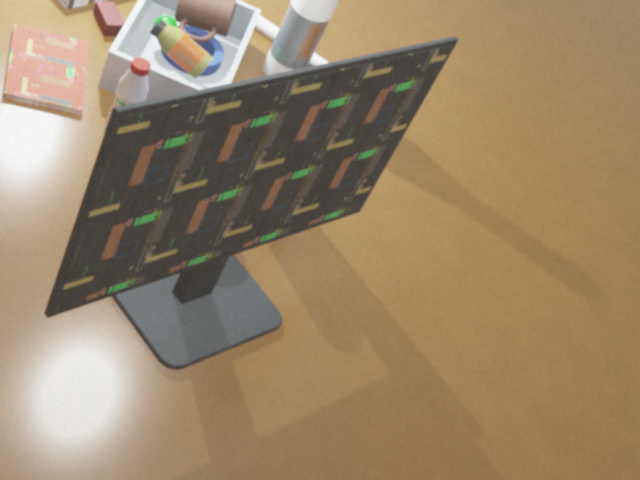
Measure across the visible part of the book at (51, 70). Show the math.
Physical size ≈ 12.4 cm
Opposite edges: (8, 60), (85, 78)
Size in pixels = √((85 - 8)² + (78 - 60)²) = 79 px
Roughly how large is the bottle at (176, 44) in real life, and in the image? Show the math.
Physical size ≈ 11.0 cm
Opposite edges: (154, 25), (204, 68)
Size in pixels = √((204 - 154)² + (68 - 25)²) = 66 px
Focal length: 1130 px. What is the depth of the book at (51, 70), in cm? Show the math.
Distance = focal length × physical size / size in pixels = 1130 × 12.4 / 79 = 177.4 cm
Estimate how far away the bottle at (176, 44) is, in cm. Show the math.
Distance = focal length × physical size / size in pixels = 1130 × 11.0 / 66 = 188.3 cm
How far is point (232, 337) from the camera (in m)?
1.599
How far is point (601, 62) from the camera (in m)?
2.603
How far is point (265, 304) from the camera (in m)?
1.667
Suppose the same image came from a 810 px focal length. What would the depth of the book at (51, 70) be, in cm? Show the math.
Distance = focal length × physical size / size in pixels = 810 × 12.4 / 79 = 127.1 cm
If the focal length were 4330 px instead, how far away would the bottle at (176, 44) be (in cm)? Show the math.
Distance = focal length × physical size / size in pixels = 4330 × 11.0 / 66 = 721.7 cm
